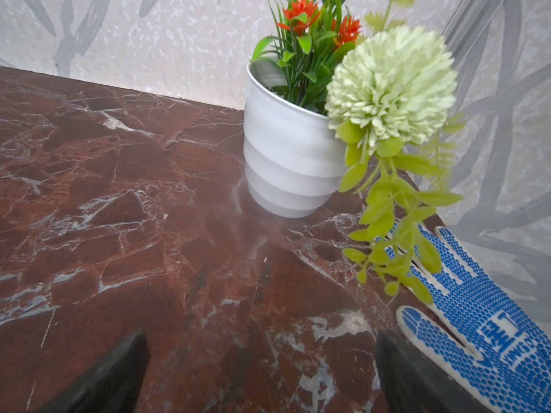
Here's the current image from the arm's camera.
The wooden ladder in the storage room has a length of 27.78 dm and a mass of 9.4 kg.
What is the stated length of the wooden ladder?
The stated length of the wooden ladder is 27.78 dm.

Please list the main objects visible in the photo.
White pot with flowers and greenery, blue and white glove

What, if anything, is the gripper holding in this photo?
The gripper does not appear to be holding anything.

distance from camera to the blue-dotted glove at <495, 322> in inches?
8.6 inches.

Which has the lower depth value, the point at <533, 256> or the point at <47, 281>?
The point at <47, 281>.

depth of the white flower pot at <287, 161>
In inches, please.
7.4 inches.

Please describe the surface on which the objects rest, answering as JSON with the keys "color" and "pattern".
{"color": "reddish-brown", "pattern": "marble-like with pale veins"}

